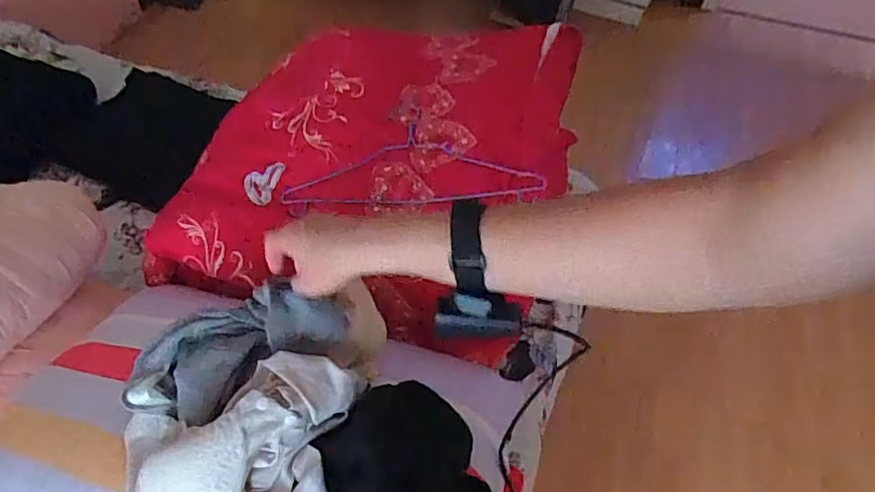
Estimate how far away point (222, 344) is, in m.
0.624
